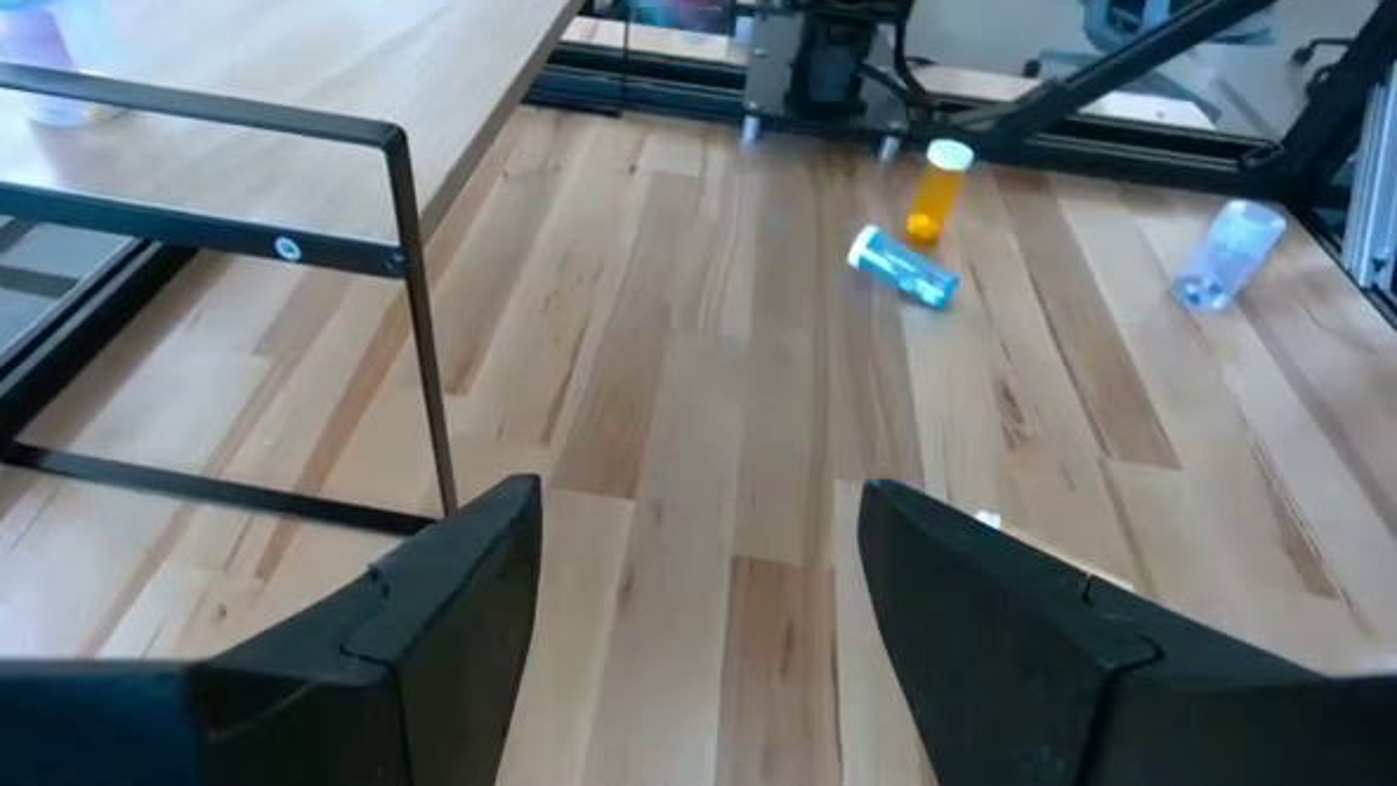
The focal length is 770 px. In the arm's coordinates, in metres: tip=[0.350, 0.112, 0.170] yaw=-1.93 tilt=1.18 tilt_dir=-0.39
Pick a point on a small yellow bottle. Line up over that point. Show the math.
Small yellow bottle: at (949, 154)
Going straight down, the gripper lands: below the picture
Gap right in the picture ≈ 0.183 m
Gap up in the picture ≈ 0.375 m
Picture right, in the arm's axes = (cos(yaw), sin(yaw)) = (cos(-1.93), sin(-1.93)) = (-0.352, -0.936)
Picture up, in the arm's axes = (-sin(yaw), cos(yaw)) = (0.936, -0.352)
Move = gap right × picture right + gap up × picture up = 0.183 × (-0.352, -0.936) + 0.375 × (0.936, -0.352) = (0.287, -0.303) m
Target = tip + move = (0.350, 0.112) + (0.287, -0.303) = (0.637, -0.191) m
Length of the move = √(0.287² + (-0.303)²) = 0.417 m
Lined up before the move (within 0.02 m)? 0.417 ≥ 0.02, so no
